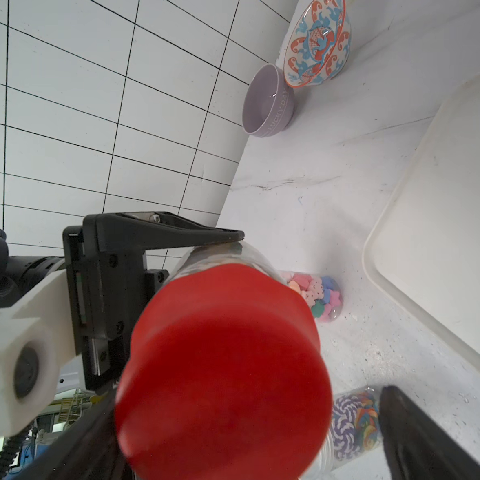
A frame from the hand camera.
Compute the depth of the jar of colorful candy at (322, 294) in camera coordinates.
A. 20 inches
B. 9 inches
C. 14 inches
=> C.
